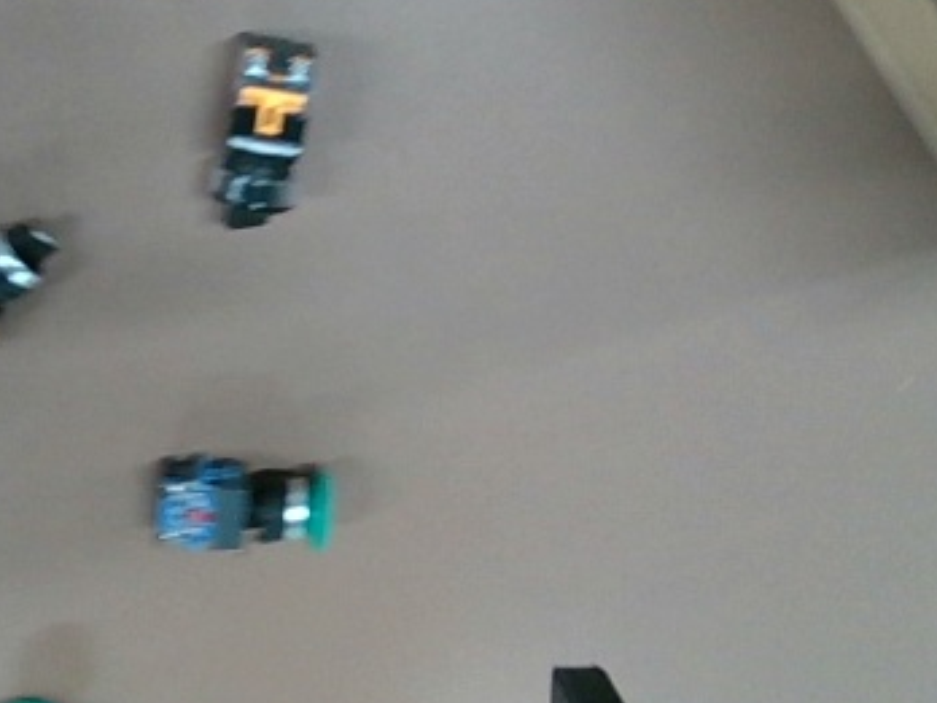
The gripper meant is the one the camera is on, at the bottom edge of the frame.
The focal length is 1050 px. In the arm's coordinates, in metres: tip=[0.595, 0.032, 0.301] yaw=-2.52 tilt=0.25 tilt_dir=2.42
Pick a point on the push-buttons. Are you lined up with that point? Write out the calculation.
Push-buttons: at (235, 502)
Spot straight below the gripper: (241, 215)
Offset right in the image ≈ -0.008 m
Offset up in the image ≈ -0.133 m
Image right, in the arm's axes = (cos(yaw), sin(yaw)) = (cos(-2.52), sin(-2.52)) = (-0.813, -0.582)
Image up, in the arm's axes = (-sin(yaw), cos(yaw)) = (0.582, -0.813)
Move = offset right · image right + offset up · image up = -0.008 · (-0.813, -0.582) + (-0.133) · (0.582, -0.813) = (-0.071, 0.113) m
Goal = tip + move = (0.595, 0.032) + (-0.071, 0.113) = (0.524, 0.145) m
Distance to move = √((-0.071)² + 0.113²) = 0.133 m
Lined up (within 0.02 m)? 0.133 ≥ 0.02, so no
